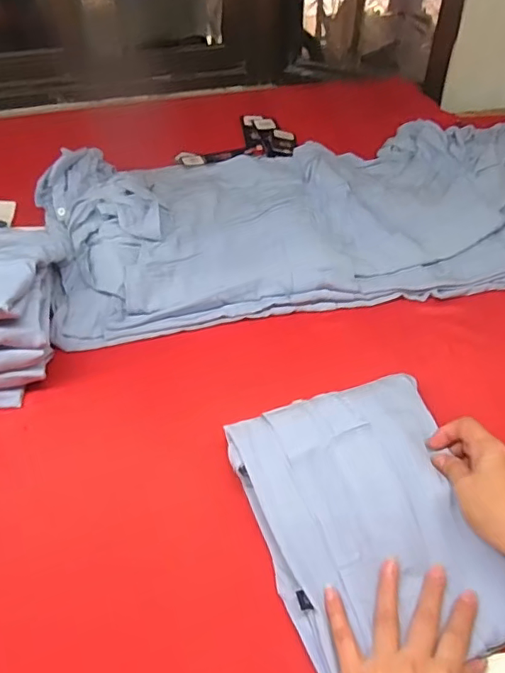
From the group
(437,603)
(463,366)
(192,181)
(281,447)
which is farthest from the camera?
(192,181)

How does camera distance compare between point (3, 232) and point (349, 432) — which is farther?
point (3, 232)

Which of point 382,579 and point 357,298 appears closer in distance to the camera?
point 382,579

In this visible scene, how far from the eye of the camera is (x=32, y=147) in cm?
102.9

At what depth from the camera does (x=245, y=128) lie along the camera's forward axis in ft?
3.257

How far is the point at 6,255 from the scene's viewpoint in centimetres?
56.3

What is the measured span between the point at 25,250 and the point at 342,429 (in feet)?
1.256

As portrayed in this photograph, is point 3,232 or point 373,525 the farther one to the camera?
point 3,232

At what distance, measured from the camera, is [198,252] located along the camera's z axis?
0.717 m

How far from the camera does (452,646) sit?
0.388 m

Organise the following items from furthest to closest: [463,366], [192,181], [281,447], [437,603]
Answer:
[192,181] → [463,366] → [281,447] → [437,603]

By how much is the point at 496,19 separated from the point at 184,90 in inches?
28.04

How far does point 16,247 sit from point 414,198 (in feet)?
1.748

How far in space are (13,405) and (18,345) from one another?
0.262 ft

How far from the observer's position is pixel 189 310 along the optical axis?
650 millimetres

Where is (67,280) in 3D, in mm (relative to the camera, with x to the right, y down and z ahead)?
(-233, -70, 677)

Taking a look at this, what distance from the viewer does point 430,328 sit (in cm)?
65.7

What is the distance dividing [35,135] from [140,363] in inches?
26.01

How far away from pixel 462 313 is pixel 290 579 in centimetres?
39.5

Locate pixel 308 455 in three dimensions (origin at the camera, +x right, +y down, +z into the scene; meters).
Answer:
(0.050, 0.105, 0.477)

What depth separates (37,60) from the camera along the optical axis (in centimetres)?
131.3

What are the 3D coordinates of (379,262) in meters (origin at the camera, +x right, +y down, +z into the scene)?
(0.162, -0.095, 0.695)

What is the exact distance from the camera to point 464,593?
17.00 inches
